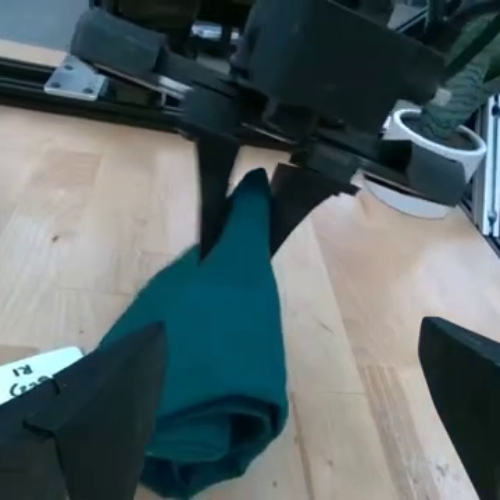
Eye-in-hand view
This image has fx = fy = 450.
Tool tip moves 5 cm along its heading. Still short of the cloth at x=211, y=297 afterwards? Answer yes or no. Yes
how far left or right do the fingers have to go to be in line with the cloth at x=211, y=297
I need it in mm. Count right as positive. -25
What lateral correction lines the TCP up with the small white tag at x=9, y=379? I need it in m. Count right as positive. -0.129
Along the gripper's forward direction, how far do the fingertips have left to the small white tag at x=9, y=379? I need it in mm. 91
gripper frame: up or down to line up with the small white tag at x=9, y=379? down
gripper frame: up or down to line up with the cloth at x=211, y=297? down
